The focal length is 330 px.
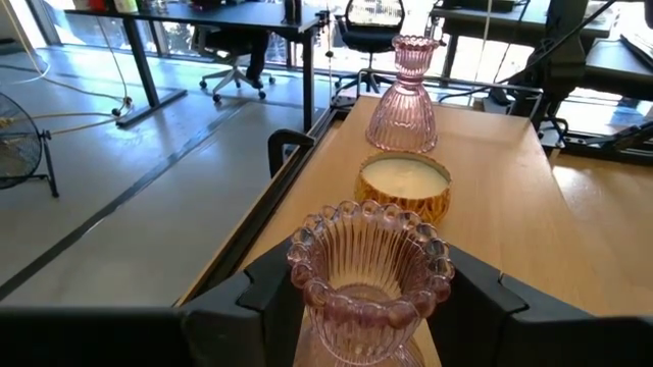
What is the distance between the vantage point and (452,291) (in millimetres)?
77

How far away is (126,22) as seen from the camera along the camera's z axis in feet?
7.754

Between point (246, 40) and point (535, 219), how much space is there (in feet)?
9.418

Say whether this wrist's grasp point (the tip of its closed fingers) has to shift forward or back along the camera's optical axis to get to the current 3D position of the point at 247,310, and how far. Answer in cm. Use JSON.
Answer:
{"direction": "back", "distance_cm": 5.2}

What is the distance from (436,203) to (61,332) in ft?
0.628

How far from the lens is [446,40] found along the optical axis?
1.085 meters

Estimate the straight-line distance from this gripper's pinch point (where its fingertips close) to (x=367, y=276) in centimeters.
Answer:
1.2

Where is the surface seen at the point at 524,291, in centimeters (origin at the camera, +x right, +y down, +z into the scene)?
(3.9, 2.1, 6.6)

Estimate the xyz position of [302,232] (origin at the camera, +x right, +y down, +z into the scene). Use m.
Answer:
(-0.008, 0.013, 0.097)

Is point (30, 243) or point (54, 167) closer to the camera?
point (30, 243)

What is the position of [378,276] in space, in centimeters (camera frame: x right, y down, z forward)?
(1.6, 3.0, 11.0)

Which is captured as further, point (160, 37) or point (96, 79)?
point (160, 37)

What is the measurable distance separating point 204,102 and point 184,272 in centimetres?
194.6

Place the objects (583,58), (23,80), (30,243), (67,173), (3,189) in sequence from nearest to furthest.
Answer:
(583,58), (30,243), (3,189), (67,173), (23,80)

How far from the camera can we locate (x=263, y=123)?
264.1cm

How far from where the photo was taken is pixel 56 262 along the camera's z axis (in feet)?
4.818

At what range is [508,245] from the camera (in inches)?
8.70

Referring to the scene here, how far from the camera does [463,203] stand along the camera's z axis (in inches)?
10.03

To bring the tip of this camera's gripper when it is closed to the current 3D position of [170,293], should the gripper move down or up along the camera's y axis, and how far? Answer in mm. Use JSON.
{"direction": "down", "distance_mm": 417}

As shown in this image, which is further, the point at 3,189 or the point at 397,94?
the point at 3,189

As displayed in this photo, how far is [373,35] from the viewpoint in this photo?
2.728m

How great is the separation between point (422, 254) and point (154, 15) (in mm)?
2440

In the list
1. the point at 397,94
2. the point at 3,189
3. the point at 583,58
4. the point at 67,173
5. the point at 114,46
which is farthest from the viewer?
the point at 114,46

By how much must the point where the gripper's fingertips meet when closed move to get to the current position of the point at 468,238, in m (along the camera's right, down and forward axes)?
(0.085, 0.016, 0.115)

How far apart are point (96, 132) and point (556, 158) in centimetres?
287.1

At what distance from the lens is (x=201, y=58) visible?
143.91 inches

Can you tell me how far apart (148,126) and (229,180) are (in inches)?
41.82
